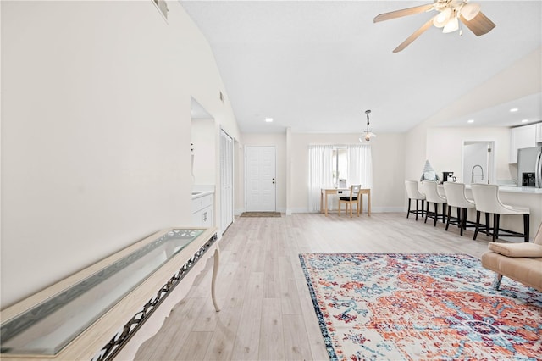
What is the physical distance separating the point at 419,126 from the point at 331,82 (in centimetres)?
348

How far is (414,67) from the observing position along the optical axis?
12.8ft

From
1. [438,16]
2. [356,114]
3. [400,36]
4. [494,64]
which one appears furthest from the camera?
[356,114]

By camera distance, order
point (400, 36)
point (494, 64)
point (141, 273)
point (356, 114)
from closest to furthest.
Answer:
point (141, 273) < point (400, 36) < point (494, 64) < point (356, 114)

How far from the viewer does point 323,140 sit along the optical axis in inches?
273

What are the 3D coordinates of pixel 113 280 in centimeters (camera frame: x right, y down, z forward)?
(-72, 45, 103)

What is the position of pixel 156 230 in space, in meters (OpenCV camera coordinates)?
(-0.96, 0.42, 1.90)

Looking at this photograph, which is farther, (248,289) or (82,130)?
(248,289)

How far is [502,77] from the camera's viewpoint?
4016 millimetres

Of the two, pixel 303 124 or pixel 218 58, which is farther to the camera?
pixel 303 124

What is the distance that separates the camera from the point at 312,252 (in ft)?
10.9

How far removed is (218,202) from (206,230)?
6.75 feet

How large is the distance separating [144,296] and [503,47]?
550cm

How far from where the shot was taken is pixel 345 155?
275 inches

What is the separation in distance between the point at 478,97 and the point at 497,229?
2616 millimetres

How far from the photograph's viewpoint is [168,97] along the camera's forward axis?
210 cm

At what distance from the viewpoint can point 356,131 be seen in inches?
267

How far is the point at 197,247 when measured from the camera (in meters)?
1.48

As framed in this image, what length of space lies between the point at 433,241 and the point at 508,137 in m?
4.41

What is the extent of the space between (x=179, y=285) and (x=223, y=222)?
315 centimetres

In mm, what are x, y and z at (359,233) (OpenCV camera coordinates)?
(1731, 1036, 4438)

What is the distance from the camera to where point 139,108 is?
1658mm

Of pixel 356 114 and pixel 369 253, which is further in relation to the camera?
pixel 356 114
